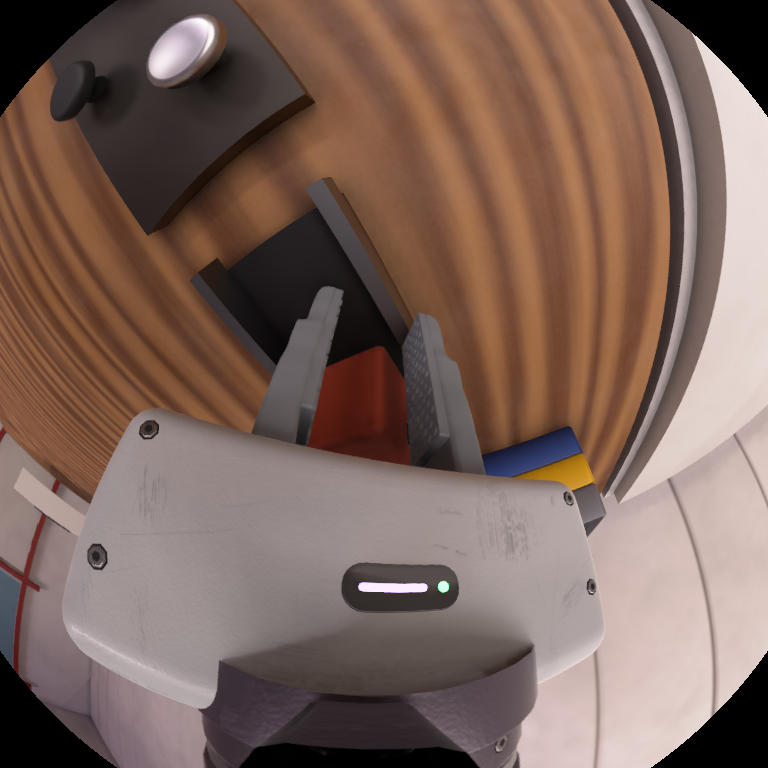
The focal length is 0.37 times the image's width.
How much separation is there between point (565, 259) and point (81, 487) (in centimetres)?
152.8

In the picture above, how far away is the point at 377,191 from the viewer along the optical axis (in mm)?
116

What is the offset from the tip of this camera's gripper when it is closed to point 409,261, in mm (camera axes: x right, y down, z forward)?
(18, -27, 1)

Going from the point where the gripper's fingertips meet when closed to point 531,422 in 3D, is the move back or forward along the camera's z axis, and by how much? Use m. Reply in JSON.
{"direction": "forward", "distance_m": 0.098}

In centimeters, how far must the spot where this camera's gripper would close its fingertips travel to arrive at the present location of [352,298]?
1.9

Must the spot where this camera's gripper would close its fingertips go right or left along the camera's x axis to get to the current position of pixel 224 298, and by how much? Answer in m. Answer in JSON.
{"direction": "left", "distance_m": 0.081}

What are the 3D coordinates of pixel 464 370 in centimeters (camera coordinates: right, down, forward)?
(5.8, -1.0, 19.6)

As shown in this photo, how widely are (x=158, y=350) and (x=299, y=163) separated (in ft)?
0.60

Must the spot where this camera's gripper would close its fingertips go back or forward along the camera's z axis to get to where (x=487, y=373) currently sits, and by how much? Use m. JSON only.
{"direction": "forward", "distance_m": 0.057}

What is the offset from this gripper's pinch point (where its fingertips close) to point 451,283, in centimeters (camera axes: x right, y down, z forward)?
(4.3, -1.8, 1.0)

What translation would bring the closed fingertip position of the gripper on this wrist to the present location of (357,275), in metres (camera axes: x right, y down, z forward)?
(-0.010, -0.019, 0.001)

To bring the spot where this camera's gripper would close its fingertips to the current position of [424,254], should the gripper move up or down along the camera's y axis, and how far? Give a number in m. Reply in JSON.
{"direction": "up", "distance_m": 0.030}

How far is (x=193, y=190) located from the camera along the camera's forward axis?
9.8 centimetres

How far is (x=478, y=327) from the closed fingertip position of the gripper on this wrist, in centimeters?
7.1

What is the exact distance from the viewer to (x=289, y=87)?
2.50 inches

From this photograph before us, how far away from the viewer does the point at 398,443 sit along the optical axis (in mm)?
110

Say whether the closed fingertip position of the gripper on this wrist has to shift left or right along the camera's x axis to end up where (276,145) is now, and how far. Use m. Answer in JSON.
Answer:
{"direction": "left", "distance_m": 0.048}

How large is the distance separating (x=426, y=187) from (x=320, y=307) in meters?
0.08

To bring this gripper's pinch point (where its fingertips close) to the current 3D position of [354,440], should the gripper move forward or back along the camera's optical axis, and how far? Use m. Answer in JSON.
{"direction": "back", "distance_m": 0.037}

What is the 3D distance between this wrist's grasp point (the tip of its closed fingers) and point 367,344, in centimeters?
3.6
